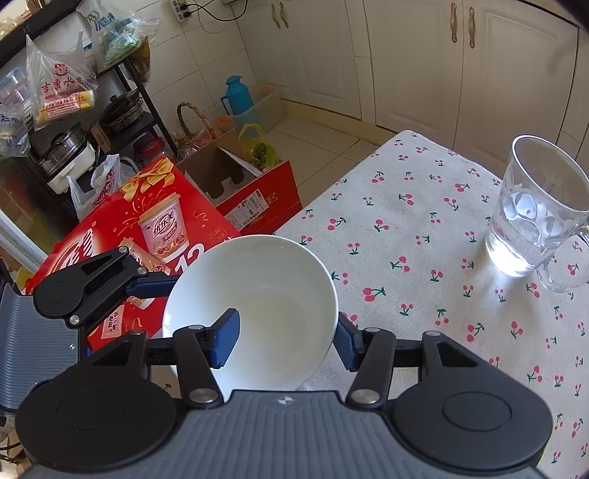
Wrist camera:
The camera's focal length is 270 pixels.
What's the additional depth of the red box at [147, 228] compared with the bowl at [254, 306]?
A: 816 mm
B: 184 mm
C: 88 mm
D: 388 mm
B: 184 mm
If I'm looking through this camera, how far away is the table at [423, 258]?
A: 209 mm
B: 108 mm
A: 209 mm
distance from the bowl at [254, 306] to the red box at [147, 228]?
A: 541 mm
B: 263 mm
B: 263 mm
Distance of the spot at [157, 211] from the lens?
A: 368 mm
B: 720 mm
A: 368 mm
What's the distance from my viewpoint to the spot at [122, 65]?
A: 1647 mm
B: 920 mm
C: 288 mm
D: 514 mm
B: 920 mm
